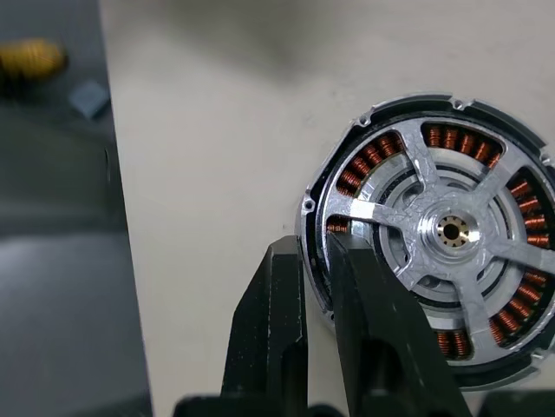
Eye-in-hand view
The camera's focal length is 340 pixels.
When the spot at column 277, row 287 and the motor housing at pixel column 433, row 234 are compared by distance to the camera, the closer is the spot at column 277, row 287.
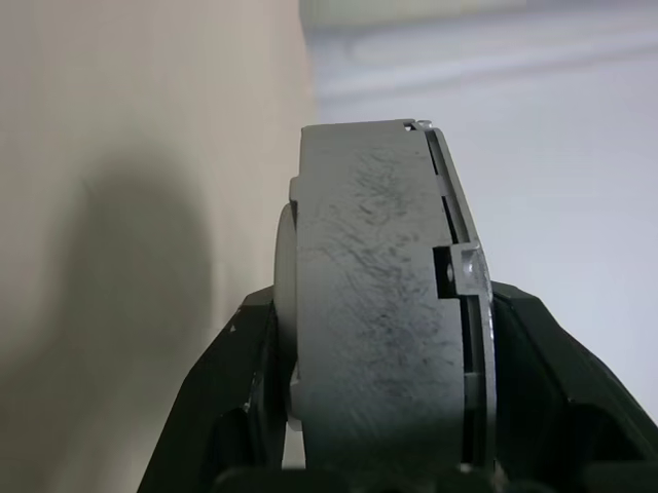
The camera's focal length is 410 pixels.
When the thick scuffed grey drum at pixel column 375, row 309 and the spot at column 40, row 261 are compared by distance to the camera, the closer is the thick scuffed grey drum at pixel column 375, row 309.
